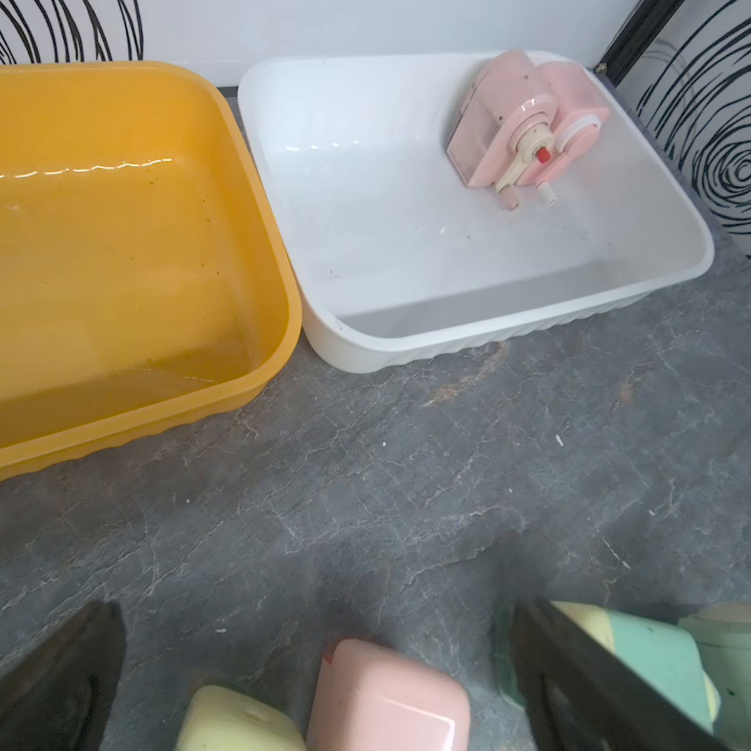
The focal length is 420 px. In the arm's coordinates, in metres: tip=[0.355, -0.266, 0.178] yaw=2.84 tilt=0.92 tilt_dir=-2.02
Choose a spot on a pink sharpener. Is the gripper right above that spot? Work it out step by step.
Pink sharpener: pixel (388, 702)
Where the gripper would land: (257, 601)
Error right in the image: about 0.051 m
Error up in the image: about -0.034 m
Image right, in the arm's axes = (cos(yaw), sin(yaw)) = (cos(2.84), sin(2.84)) = (-0.955, 0.297)
Image up, in the arm's axes = (-sin(yaw), cos(yaw)) = (-0.297, -0.955)
Move = error right * image right + error up * image up = 0.051 * (-0.955, 0.297) + (-0.034) * (-0.297, -0.955) = (-0.039, 0.048) m
New position = tip + move = (0.355, -0.266) + (-0.039, 0.048) = (0.316, -0.218) m
Length of the move = sqrt((-0.039)^2 + 0.048^2) = 0.062 m
Lined up (within 0.02 m)? 0.062 >= 0.02, so no
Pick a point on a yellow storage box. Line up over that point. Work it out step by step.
Yellow storage box: pixel (276, 364)
Where the gripper would land: (257, 601)
Error right in the image: about -0.002 m
Error up in the image: about 0.109 m
Image right, in the arm's axes = (cos(yaw), sin(yaw)) = (cos(2.84), sin(2.84)) = (-0.955, 0.297)
Image up, in the arm's axes = (-sin(yaw), cos(yaw)) = (-0.297, -0.955)
Move = error right * image right + error up * image up = -0.002 * (-0.955, 0.297) + 0.109 * (-0.297, -0.955) = (-0.030, -0.105) m
New position = tip + move = (0.355, -0.266) + (-0.030, -0.105) = (0.325, -0.371) m
Length of the move = sqrt((-0.030)^2 + (-0.105)^2) = 0.109 m
Lined up before the move (within 0.02 m)? 0.109 >= 0.02, so no
